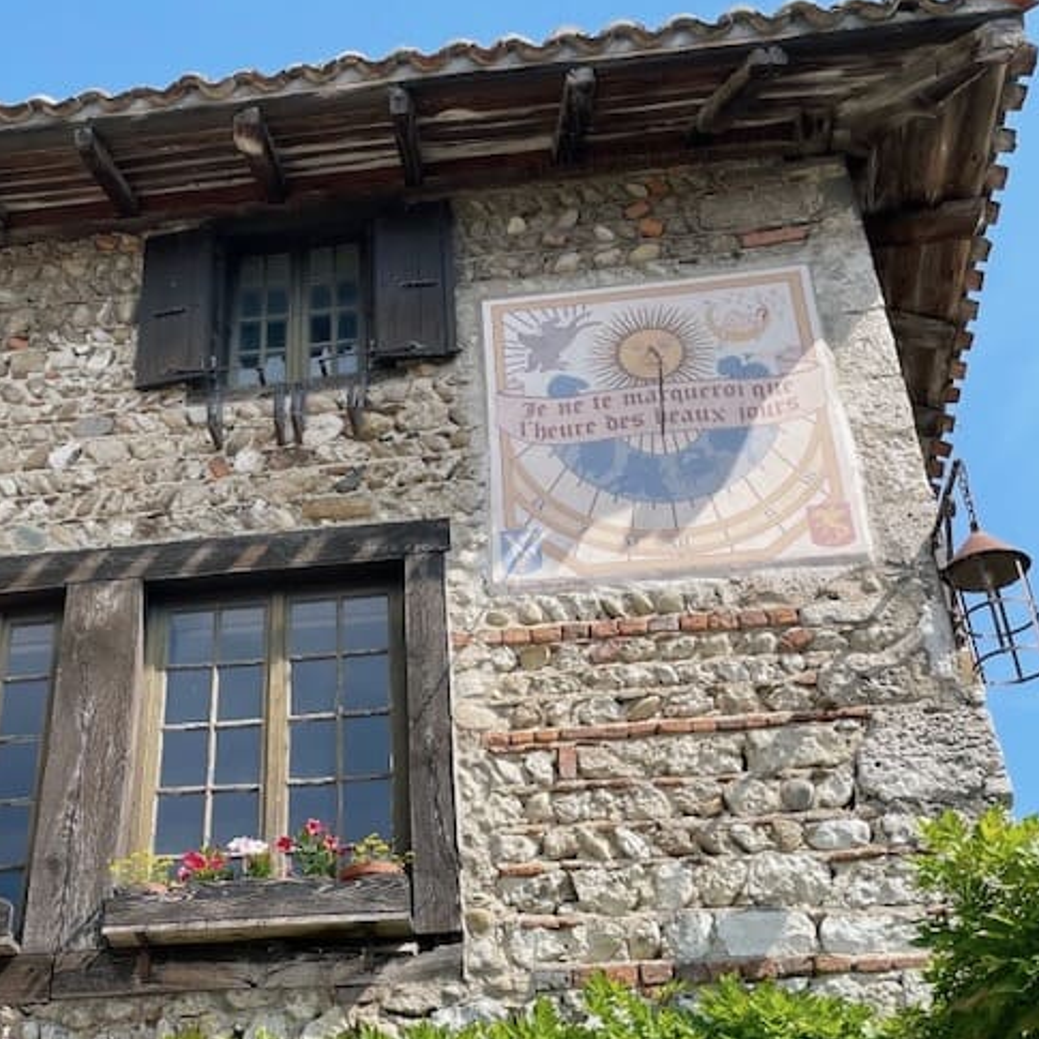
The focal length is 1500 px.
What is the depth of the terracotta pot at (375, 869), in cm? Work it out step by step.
Endpoints: (338, 874), (403, 865)
Physical size: about 22.4 cm
Size in pixels = sqrt((403 - 338)^2 + (874 - 865)^2) = 66 px
Distance = focal length * physical size / size in pixels = 1500 * 22.4 / 66 = 509.1 cm
